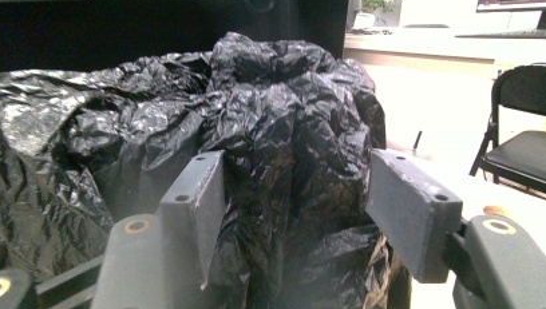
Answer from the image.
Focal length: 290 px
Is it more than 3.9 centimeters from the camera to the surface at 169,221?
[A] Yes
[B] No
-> A
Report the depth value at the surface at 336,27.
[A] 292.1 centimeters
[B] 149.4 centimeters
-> B
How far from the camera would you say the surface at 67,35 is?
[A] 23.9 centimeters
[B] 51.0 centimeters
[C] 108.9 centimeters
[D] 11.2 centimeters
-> C
